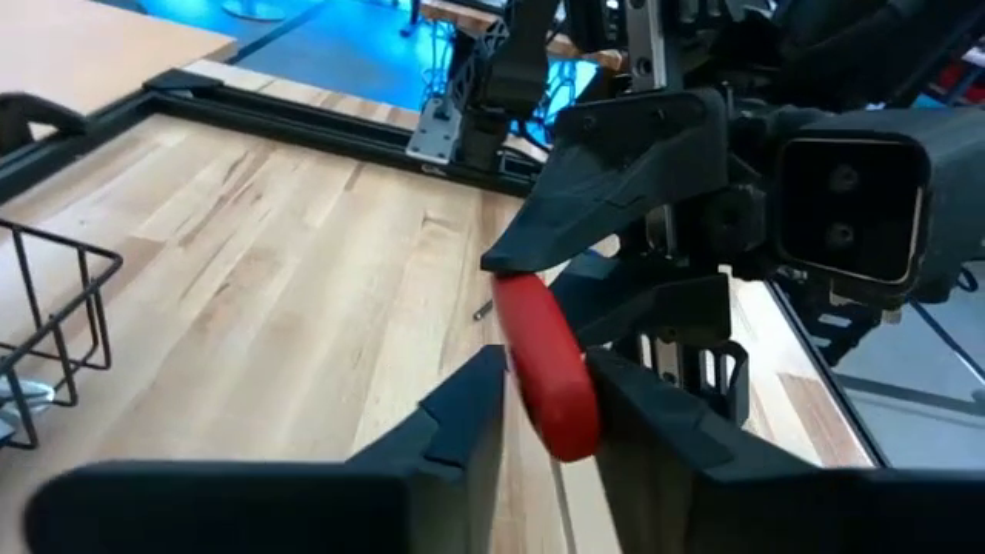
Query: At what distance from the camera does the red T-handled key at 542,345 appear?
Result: 101 millimetres or so.
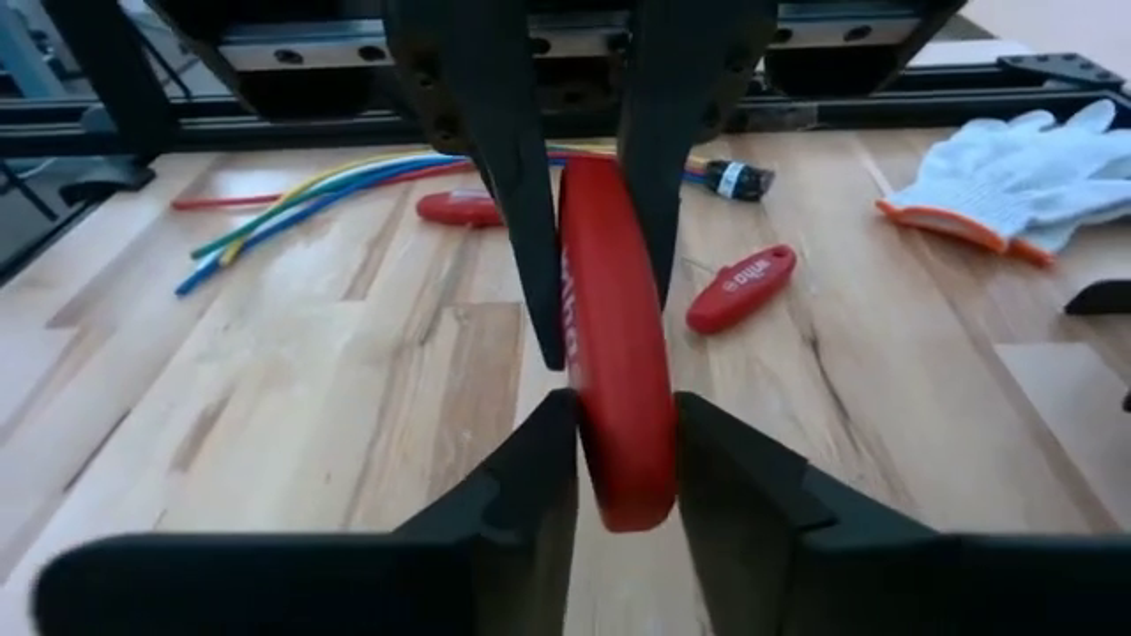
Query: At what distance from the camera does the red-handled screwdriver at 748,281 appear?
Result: 285 millimetres or so.
